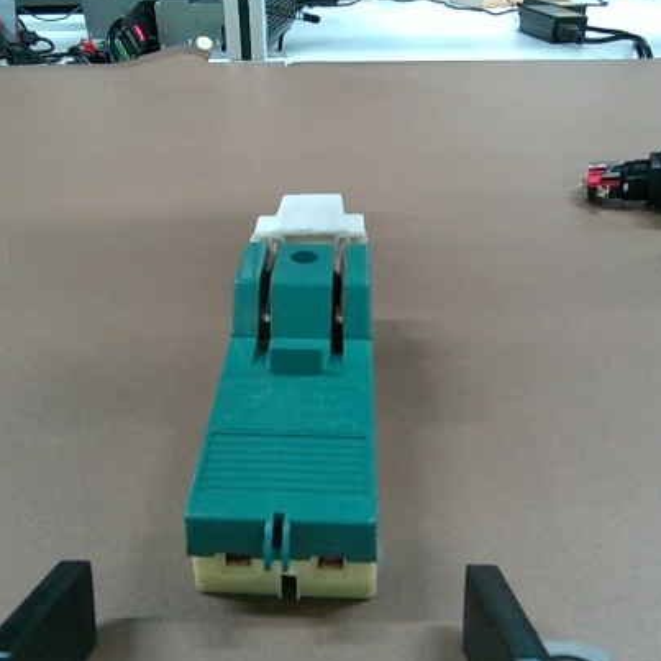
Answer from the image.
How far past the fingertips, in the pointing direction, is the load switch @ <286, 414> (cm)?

0.5

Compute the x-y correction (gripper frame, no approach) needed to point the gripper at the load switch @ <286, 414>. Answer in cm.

0.2 right, then 4.9 up

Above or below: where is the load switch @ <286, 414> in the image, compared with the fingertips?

above

